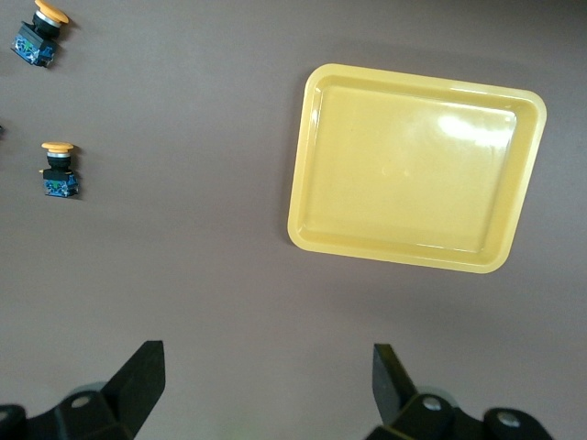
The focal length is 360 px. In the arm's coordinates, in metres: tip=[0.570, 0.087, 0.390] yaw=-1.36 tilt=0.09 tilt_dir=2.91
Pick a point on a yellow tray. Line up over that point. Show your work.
Yellow tray: pixel (415, 164)
Going straight down, the gripper lands at: (295, 213)
Error right in the image ≈ 0.177 m
Error up in the image ≈ 0.069 m
Image right, in the arm's axes = (cos(yaw), sin(yaw)) = (cos(-1.36), sin(-1.36)) = (0.209, -0.978)
Image up, in the arm's axes = (-sin(yaw), cos(yaw)) = (0.978, 0.209)
Move = error right · image right + error up · image up = 0.177 · (0.209, -0.978) + 0.069 · (0.978, 0.209) = (0.104, -0.159) m
New position = tip + move = (0.570, 0.087) + (0.104, -0.159) = (0.674, -0.072) m
Distance to move = √(0.104² + (-0.159)²) = 0.190 m
Lined up before the move (within 0.02 m)? 0.190 ≥ 0.02, so no
